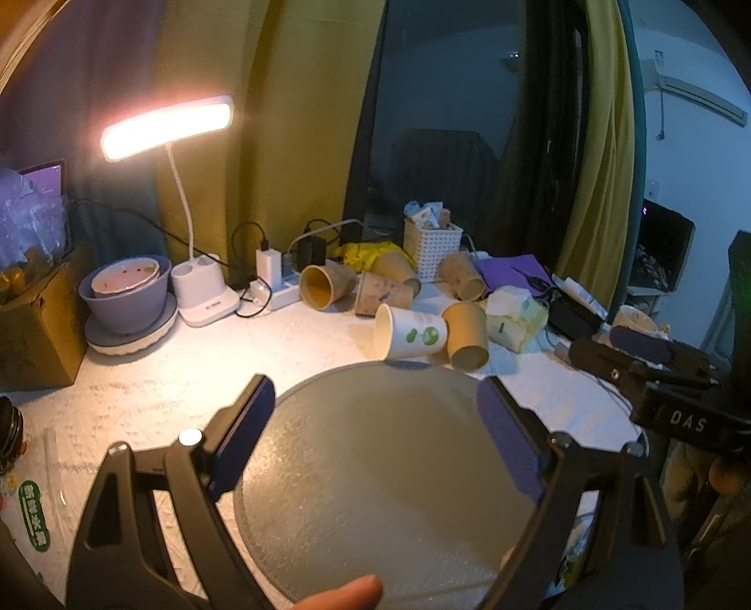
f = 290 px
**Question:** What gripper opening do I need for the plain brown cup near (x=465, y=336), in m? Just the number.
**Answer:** 0.052

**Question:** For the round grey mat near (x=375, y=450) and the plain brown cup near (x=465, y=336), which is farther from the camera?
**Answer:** plain brown cup

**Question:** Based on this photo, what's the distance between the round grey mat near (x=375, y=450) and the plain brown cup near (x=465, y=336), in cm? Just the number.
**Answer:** 18.1

